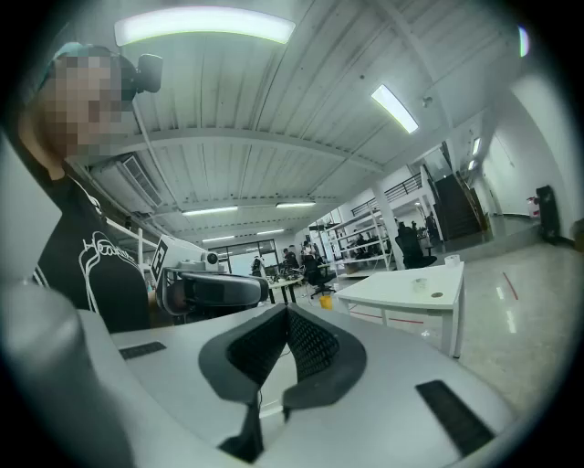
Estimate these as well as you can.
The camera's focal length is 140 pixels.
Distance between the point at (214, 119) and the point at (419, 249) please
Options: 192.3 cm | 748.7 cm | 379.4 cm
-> 379.4 cm
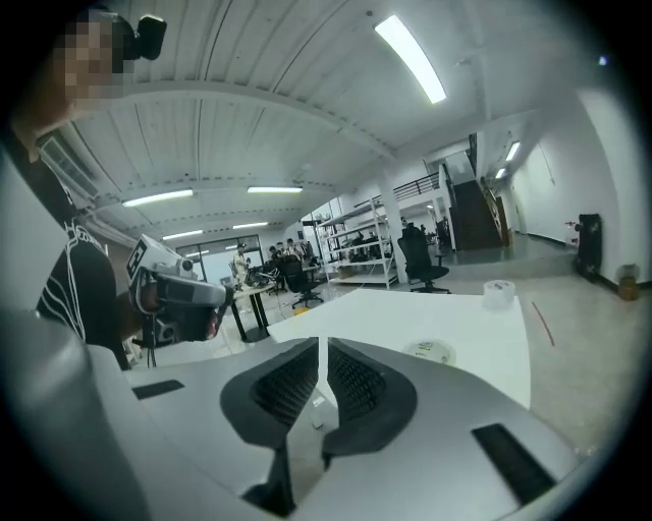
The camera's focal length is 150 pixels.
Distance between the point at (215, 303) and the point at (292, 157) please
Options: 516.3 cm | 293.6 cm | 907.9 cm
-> 293.6 cm
